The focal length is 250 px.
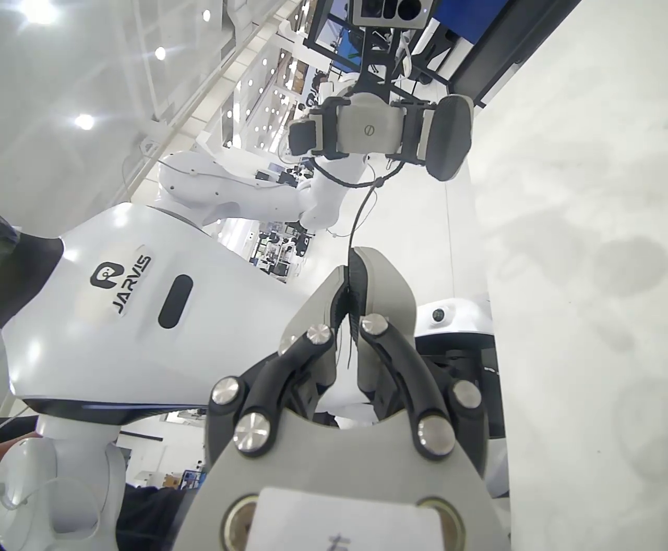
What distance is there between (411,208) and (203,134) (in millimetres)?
4933

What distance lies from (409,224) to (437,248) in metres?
0.455

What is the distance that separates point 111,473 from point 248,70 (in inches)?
275.18

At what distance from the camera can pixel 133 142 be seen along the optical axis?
4012 millimetres

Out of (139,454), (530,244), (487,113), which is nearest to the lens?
(530,244)

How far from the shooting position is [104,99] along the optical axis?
124.20 inches

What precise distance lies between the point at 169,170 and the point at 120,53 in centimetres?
486.6

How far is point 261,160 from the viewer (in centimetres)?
582.4

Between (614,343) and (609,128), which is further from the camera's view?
(609,128)

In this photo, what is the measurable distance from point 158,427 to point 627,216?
582.3cm

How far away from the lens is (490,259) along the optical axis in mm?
375

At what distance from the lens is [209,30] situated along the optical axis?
14.790ft

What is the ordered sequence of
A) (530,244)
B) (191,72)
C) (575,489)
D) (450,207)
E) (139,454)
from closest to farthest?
(575,489), (530,244), (450,207), (139,454), (191,72)

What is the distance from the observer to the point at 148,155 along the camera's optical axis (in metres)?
4.354

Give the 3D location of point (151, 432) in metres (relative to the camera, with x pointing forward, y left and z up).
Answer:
(3.853, 3.331, -2.839)

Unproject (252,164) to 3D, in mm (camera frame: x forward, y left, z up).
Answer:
(5762, 2203, 2373)

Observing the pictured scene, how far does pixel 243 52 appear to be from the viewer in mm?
5106

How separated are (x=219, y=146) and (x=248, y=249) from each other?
2611 mm

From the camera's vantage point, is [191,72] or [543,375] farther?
[191,72]

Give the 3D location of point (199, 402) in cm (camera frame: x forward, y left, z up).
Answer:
(32.1, 20.1, -18.6)

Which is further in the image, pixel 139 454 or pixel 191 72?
pixel 191 72

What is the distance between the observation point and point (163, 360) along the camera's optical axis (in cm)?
28.1

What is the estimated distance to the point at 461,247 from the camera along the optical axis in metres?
1.463
